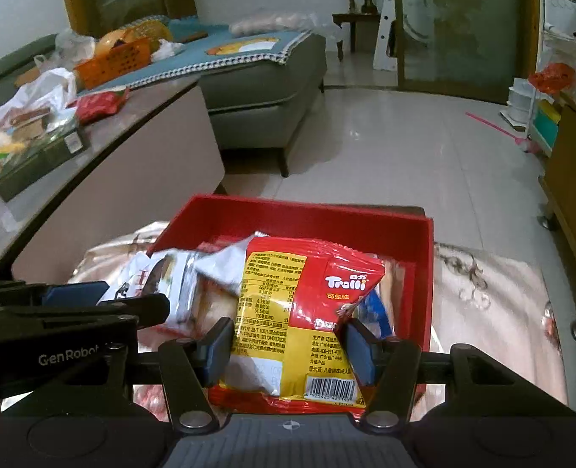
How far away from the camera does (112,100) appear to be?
589mm

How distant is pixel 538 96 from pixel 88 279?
55.92 inches

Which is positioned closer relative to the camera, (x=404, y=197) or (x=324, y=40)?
(x=404, y=197)

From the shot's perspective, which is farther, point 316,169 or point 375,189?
point 316,169

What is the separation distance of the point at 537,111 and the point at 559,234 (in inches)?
20.22

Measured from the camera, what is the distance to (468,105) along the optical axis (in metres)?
1.351

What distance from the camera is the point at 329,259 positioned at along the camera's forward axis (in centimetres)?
14.5

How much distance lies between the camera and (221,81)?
0.764 m

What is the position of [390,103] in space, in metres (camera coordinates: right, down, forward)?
(0.502, -0.650, 1.413)

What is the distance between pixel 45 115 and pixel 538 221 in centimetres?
132.1

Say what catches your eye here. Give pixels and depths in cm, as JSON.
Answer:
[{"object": "Trolli bag", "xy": [309, 305], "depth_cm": 13.3}, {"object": "red box", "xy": [423, 288], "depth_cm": 25.7}]

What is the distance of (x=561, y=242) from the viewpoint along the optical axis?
639 millimetres

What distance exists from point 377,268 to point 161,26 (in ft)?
4.275

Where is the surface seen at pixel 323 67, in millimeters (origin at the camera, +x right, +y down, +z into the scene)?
(161, -771, 1308)

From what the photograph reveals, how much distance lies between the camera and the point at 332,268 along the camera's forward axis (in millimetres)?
142

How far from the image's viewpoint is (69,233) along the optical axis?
388 millimetres

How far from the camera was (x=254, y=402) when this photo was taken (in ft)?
0.384
